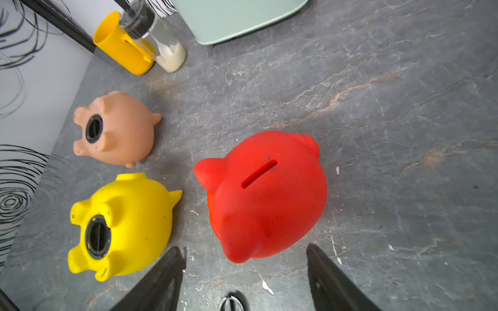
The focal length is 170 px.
Find which of the red piggy bank at (265, 186) and the yellow piggy bank at (123, 218) lies farther from the camera.
The yellow piggy bank, by depth.
For my lab report, what is the width of the red piggy bank at (265, 186)?
It's about 101 millimetres across.
